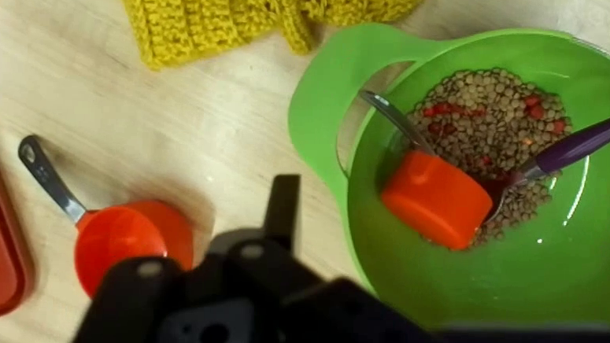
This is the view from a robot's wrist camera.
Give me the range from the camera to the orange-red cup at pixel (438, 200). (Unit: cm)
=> 32.4 cm
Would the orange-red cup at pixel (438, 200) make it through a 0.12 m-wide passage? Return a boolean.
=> True
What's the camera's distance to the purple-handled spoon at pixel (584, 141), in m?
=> 0.311 m
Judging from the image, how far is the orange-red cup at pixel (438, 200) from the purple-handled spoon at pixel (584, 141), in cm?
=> 8.5 cm
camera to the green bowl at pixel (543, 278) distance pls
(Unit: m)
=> 0.374 m
